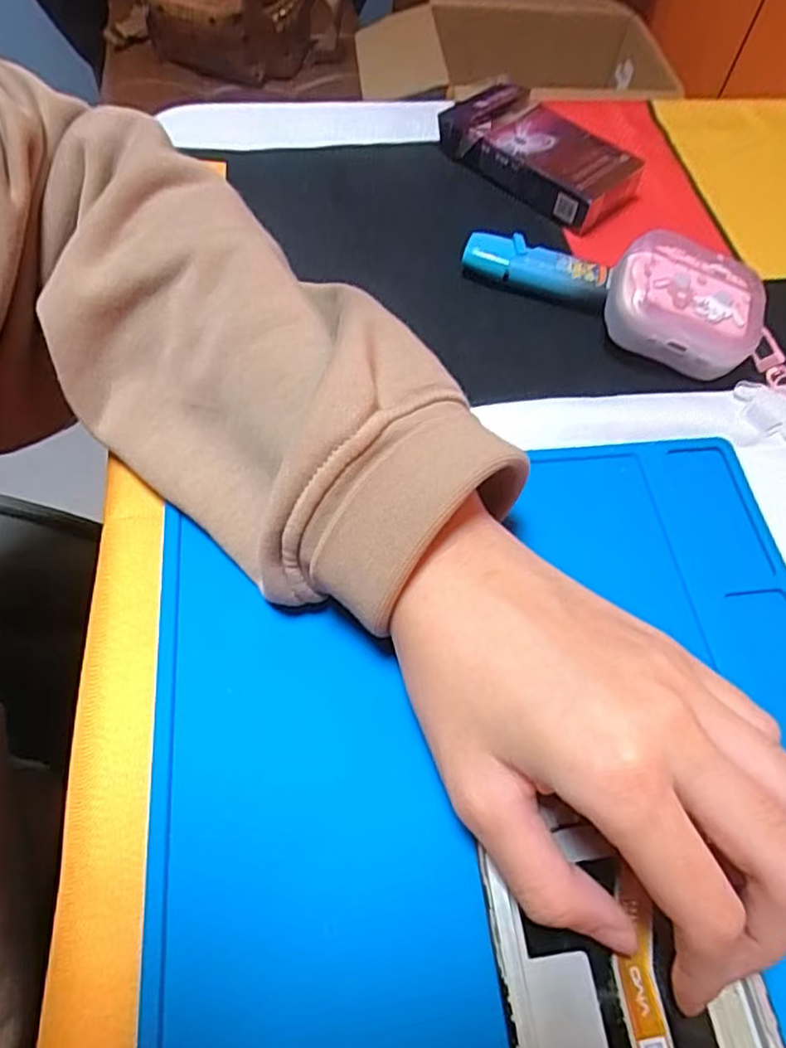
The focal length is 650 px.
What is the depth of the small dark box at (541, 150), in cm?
35.1
